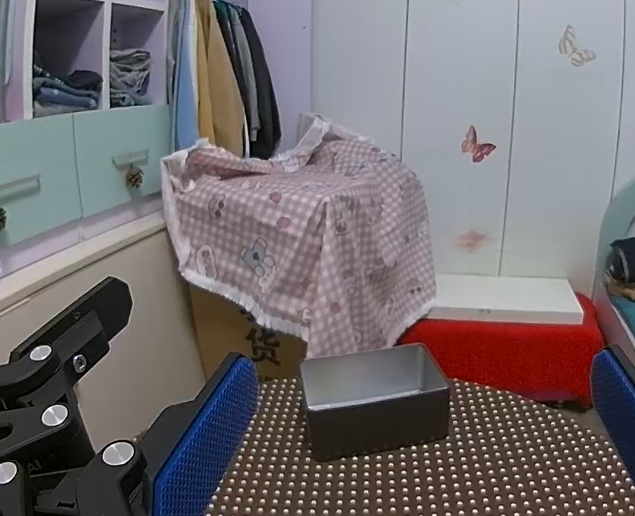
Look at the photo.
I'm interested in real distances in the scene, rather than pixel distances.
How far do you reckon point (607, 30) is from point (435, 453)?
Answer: 157cm
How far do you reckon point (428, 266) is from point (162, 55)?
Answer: 110cm
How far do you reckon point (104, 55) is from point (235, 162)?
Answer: 48cm
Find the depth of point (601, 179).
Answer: 141cm
